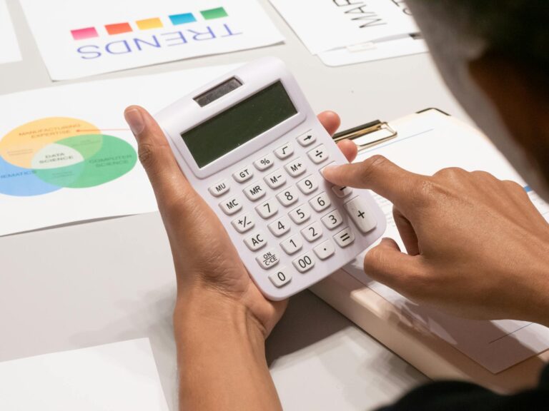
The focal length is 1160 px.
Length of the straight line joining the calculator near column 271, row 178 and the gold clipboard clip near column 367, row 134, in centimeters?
around 11.3 cm
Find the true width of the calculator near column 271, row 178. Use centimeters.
around 8.1 cm
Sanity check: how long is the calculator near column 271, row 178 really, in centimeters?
around 13.4 cm
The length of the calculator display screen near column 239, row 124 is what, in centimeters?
around 6.7 cm
